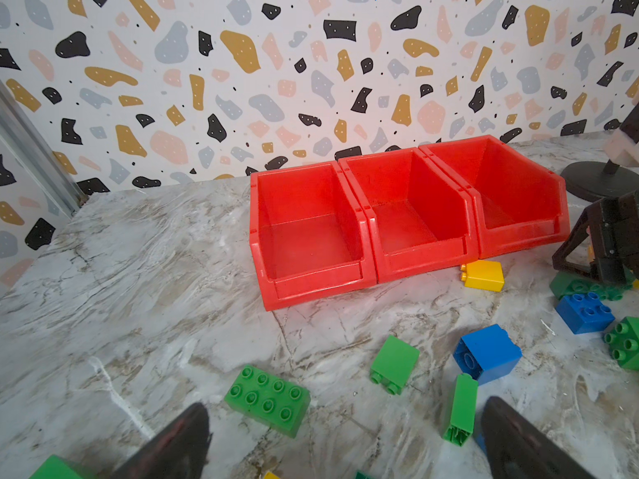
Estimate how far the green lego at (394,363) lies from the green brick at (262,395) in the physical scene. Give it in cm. around 12 centimetres
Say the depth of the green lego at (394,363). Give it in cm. around 25 centimetres
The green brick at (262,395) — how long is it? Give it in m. around 0.06 metres
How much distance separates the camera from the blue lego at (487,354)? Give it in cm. around 23 centimetres
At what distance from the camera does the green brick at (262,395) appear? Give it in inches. around 9 inches
